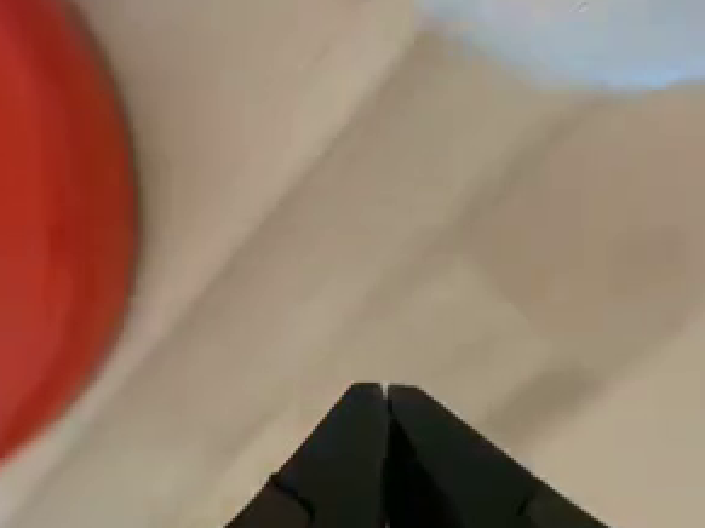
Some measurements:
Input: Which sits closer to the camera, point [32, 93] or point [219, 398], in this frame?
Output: Point [32, 93]
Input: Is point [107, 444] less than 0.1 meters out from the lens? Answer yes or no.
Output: No
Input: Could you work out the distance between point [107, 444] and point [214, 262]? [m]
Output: 0.052 meters
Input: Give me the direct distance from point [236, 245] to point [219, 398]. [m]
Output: 0.035 meters
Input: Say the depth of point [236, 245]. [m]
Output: 0.163 meters
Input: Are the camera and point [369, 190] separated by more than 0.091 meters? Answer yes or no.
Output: Yes
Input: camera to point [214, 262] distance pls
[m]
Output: 0.165 meters
